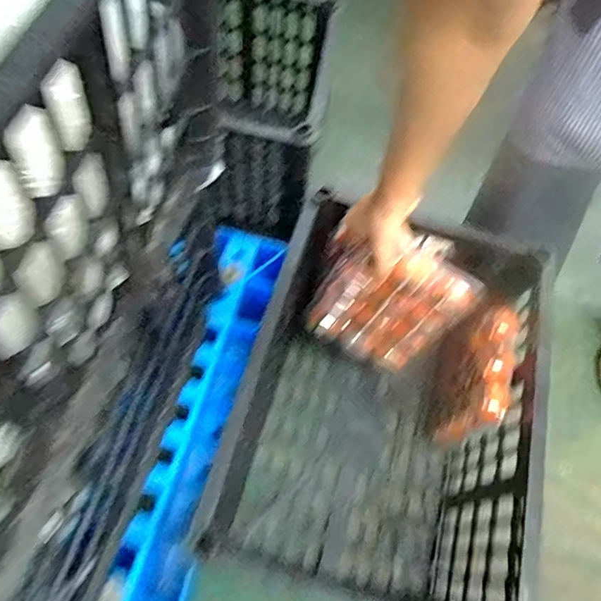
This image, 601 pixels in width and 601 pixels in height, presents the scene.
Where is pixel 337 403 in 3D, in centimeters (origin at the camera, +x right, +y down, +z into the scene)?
(6.0, 16.7, 87.2)

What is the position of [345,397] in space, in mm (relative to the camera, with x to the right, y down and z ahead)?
(74, 158, 875)

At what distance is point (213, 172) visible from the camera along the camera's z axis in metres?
0.516

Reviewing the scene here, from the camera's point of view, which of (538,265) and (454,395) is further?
(454,395)

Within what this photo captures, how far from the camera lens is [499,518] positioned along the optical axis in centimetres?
61.8

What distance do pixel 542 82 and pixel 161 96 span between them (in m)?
0.419

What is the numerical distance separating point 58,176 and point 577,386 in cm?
94.3

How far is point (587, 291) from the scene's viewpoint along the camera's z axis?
3.274 ft

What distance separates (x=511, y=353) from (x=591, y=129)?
289 millimetres

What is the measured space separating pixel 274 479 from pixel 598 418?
0.558 meters

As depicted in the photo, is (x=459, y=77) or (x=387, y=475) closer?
(x=459, y=77)

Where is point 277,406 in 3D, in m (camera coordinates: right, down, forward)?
(-0.037, 0.173, 0.876)

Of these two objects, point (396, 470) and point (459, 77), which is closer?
point (459, 77)

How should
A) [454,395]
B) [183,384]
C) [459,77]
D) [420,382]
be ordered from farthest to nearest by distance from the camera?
[420,382], [454,395], [183,384], [459,77]

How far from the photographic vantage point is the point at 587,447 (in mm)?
878

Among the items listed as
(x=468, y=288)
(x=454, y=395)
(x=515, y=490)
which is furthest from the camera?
(x=454, y=395)

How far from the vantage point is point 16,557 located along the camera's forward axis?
1.178ft

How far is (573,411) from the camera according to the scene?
0.916 metres

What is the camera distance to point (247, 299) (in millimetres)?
803

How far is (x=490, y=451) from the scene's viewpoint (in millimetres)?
705

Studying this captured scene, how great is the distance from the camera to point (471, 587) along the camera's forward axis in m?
0.638

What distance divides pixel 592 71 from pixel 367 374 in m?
0.543

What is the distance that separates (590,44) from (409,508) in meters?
0.658
